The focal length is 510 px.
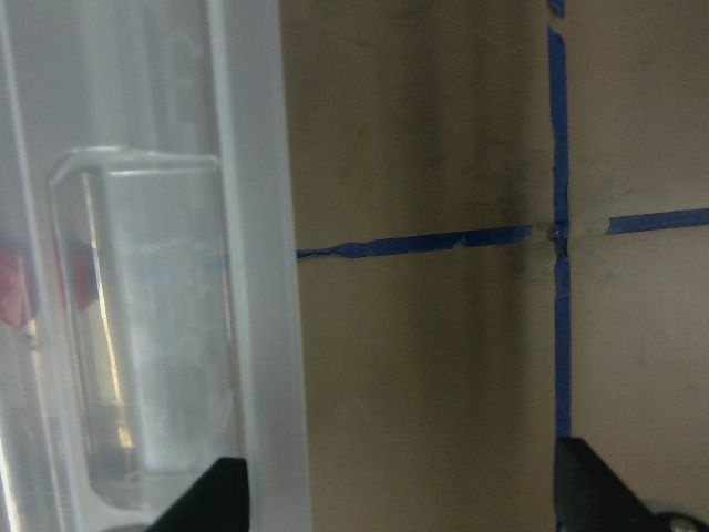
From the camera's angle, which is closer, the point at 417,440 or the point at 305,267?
the point at 305,267

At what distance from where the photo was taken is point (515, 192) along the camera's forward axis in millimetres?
301

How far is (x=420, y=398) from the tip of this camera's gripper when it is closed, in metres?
0.166

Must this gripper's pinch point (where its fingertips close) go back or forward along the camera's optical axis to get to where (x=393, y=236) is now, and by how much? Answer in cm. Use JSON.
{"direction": "forward", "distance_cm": 14.4}

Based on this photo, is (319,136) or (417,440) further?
(417,440)

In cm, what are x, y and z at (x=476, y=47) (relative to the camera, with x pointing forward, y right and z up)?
(28.6, 6.5, 12.1)

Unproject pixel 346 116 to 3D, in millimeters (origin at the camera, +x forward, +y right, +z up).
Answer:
(291, -9, 83)

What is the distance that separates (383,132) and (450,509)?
244mm

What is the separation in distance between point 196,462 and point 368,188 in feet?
0.626

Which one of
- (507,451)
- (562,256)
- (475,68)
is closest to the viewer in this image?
(475,68)

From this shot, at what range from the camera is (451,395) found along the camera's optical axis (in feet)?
1.055

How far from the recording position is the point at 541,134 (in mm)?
296

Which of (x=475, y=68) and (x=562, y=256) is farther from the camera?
(x=562, y=256)

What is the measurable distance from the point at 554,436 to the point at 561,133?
189 mm

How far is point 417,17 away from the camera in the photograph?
0.926ft

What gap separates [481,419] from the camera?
0.325 m

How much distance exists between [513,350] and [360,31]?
209mm

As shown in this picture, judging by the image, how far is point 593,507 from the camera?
4.77 inches

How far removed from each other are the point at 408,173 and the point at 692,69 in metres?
0.174

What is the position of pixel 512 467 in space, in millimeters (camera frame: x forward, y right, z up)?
(332, 98, -133)

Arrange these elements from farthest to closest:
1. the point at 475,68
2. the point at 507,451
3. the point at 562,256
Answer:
the point at 507,451, the point at 562,256, the point at 475,68

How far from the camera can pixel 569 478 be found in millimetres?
134

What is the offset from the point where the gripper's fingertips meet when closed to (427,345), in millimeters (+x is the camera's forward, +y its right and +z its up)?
(156, 30, 9)

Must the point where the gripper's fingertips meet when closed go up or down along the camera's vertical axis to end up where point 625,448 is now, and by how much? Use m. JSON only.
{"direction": "down", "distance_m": 0.061}

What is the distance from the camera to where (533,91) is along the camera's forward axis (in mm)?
291

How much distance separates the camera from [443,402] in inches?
12.69

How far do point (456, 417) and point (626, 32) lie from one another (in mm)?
247
